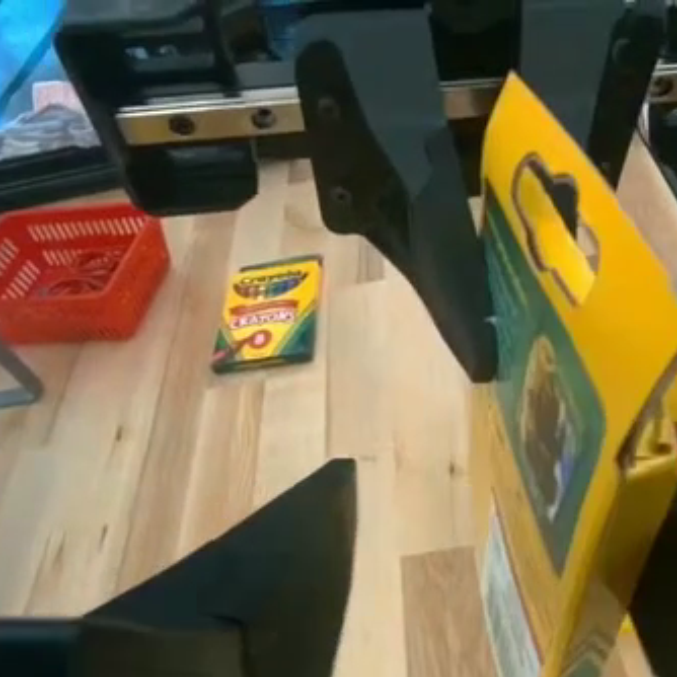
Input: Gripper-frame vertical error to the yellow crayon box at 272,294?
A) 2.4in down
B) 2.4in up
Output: A)
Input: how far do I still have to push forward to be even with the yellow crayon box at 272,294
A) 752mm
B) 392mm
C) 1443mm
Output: B)
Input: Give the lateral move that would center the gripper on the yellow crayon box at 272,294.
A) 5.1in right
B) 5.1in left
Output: B)
